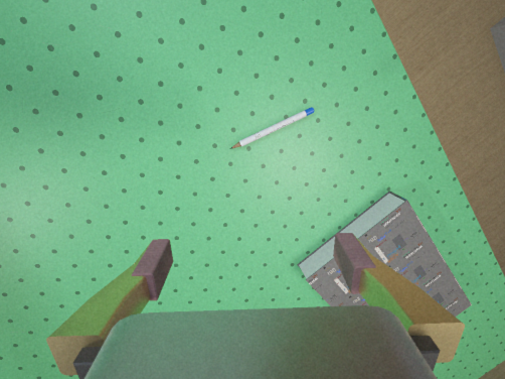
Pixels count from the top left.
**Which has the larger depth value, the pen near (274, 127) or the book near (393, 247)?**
the book

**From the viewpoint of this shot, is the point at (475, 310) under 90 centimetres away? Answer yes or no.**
yes

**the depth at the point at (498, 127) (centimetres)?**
128.6 centimetres

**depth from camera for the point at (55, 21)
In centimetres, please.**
24.5 centimetres

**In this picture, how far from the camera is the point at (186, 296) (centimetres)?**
36.3 centimetres

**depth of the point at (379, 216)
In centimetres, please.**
34.5 centimetres

